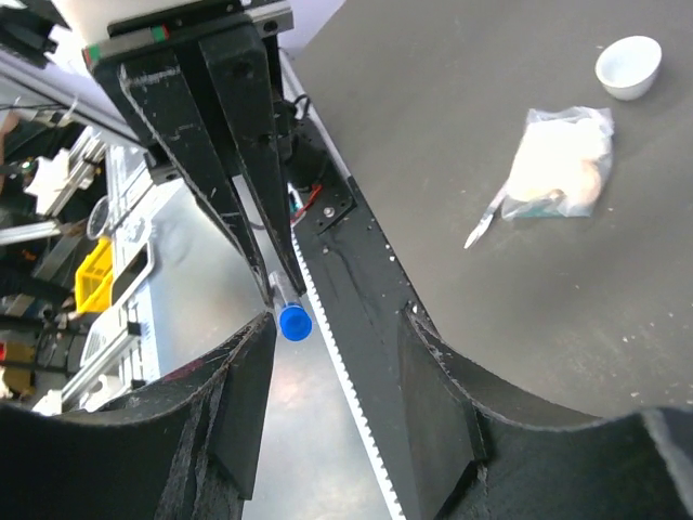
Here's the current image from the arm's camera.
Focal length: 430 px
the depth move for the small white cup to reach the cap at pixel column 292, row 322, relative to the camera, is closer
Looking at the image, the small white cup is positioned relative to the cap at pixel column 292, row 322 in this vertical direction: up.
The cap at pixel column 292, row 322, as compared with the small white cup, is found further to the left in the image.
